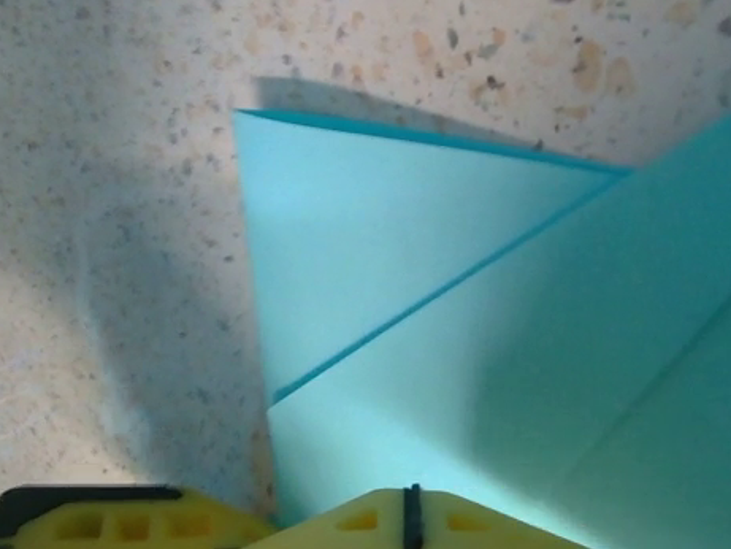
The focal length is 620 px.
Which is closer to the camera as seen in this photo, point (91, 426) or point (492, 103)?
point (492, 103)

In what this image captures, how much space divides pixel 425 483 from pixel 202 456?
8.2 centimetres

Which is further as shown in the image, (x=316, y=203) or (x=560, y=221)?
(x=316, y=203)

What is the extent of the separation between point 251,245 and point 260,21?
40 mm

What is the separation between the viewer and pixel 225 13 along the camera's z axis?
0.369 ft

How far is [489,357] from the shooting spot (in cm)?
9.2

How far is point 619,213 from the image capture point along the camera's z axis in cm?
7.3

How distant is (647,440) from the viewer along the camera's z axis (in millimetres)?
79

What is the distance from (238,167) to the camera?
0.401 feet

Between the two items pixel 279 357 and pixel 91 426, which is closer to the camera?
pixel 279 357

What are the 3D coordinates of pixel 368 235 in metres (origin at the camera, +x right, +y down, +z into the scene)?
(0.001, -0.006, 0.101)

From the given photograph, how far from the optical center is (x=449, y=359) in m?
0.10

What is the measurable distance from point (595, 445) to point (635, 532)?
14 millimetres

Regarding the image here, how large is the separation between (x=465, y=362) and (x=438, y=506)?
2.3cm

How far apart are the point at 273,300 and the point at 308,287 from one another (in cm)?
1.1

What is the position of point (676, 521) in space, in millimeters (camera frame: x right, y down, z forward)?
(42, 33, 79)

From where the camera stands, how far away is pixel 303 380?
123 mm

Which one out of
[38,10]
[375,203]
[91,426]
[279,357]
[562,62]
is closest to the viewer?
[562,62]

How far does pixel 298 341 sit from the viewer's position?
0.394 feet

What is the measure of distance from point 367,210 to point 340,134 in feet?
0.04

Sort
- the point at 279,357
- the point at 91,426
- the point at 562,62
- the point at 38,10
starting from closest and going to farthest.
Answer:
1. the point at 562,62
2. the point at 279,357
3. the point at 38,10
4. the point at 91,426

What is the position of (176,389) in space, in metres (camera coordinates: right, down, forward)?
(-0.050, 0.031, 0.168)

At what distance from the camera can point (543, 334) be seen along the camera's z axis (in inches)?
3.33
